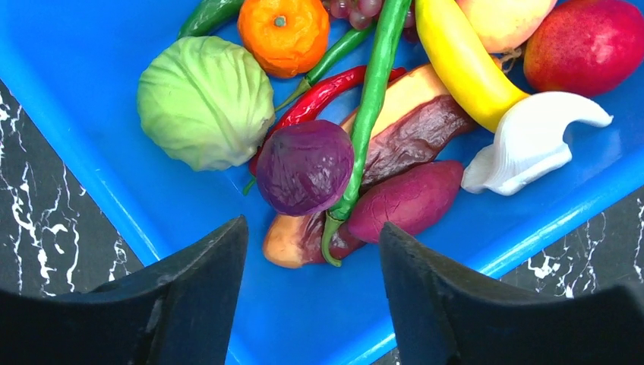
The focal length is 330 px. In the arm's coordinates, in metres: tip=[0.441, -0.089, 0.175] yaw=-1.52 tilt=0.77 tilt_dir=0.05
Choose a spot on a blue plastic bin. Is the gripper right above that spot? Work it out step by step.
Blue plastic bin: pixel (79, 46)
Spot straight below the gripper: (314, 207)
Offset right in the picture ~ -0.160 m
Offset up in the picture ~ 0.106 m
Picture right, in the arm's axes = (cos(yaw), sin(yaw)) = (cos(-1.52), sin(-1.52)) = (0.051, -0.999)
Picture up, in the arm's axes = (-sin(yaw), cos(yaw)) = (0.999, 0.051)
Move = offset right * picture right + offset up * picture up = -0.160 * (0.051, -0.999) + 0.106 * (0.999, 0.051) = (0.098, 0.165) m
Goal = tip + move = (0.441, -0.089) + (0.098, 0.165) = (0.539, 0.076) m
Distance to move = sqrt(0.098**2 + 0.165**2) = 0.192 m
Lined up (within 0.02 m)? 0.192 >= 0.02, so no
